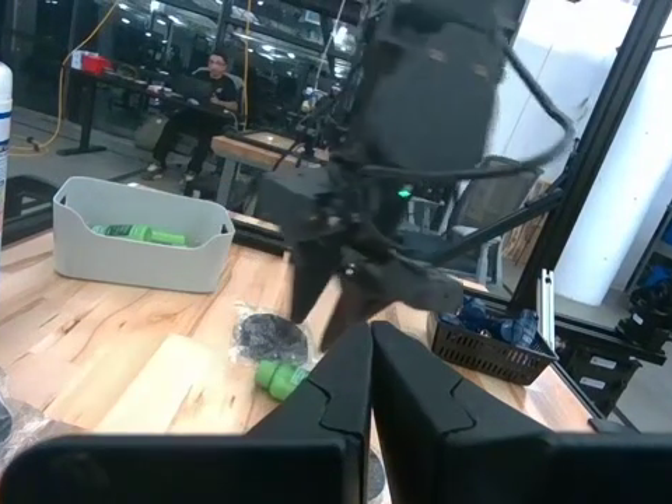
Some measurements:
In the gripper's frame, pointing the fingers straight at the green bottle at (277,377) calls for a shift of 5.9 cm to the left and 18.1 cm down.
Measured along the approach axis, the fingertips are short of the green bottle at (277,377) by 24.3 cm.
